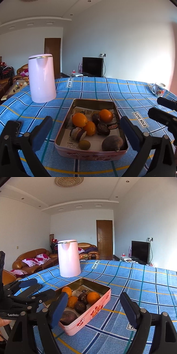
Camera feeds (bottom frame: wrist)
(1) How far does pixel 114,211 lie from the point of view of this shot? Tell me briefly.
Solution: 357 centimetres or so.
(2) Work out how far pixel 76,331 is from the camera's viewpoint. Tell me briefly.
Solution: About 15 centimetres from the camera.
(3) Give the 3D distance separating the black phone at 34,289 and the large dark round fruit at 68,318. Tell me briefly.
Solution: Best guess: 28 centimetres.
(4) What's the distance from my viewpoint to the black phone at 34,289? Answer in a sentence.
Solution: The depth is 34 centimetres.
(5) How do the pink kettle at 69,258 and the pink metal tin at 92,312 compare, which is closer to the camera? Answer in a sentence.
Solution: I'd say the pink metal tin.
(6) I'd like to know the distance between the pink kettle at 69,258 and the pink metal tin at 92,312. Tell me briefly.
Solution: 33 centimetres or so.
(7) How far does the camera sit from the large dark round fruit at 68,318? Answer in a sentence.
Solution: It's roughly 16 centimetres from the lens.
